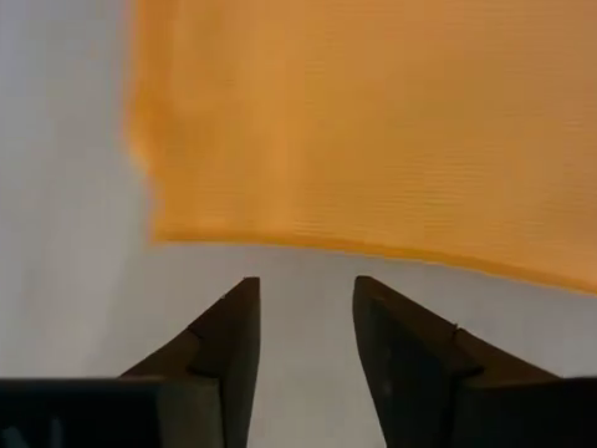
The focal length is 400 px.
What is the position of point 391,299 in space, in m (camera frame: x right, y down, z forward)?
(0.020, 0.017, 0.090)

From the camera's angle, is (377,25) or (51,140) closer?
(377,25)

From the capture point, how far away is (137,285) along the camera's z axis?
0.620 feet

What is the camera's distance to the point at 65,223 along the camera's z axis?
7.44 inches

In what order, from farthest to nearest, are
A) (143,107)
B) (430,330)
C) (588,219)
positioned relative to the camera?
(143,107) > (588,219) > (430,330)

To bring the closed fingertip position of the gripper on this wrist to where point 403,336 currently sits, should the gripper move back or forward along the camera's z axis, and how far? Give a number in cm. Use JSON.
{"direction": "back", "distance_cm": 3.3}

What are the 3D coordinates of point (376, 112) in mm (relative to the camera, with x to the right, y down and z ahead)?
(27, -40, 146)

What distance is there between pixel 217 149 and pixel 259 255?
48 millimetres

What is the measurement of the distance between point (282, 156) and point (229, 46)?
0.047 metres

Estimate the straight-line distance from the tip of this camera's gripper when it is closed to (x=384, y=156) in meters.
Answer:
0.065

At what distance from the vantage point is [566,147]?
0.448 ft

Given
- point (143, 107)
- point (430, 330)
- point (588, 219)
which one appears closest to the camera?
point (430, 330)

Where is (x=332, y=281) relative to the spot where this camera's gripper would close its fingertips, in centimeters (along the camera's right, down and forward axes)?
(1.2, 0.4, 6.1)

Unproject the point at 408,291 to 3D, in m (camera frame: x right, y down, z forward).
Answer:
(0.044, 0.027, 0.166)

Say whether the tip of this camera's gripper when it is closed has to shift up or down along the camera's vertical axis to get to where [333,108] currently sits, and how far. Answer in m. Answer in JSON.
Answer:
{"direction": "up", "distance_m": 0.062}

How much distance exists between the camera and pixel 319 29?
0.147 metres

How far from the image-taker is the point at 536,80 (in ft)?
0.443

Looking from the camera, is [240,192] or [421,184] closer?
[421,184]

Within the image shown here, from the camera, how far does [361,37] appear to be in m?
0.144

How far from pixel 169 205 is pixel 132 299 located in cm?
5.4

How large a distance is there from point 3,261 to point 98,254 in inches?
2.40

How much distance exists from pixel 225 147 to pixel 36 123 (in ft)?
0.317

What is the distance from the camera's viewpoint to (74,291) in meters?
0.197

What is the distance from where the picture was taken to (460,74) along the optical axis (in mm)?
139

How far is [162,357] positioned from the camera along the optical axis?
0.062m

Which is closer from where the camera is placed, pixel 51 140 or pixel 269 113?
pixel 269 113

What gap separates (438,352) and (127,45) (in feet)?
0.547
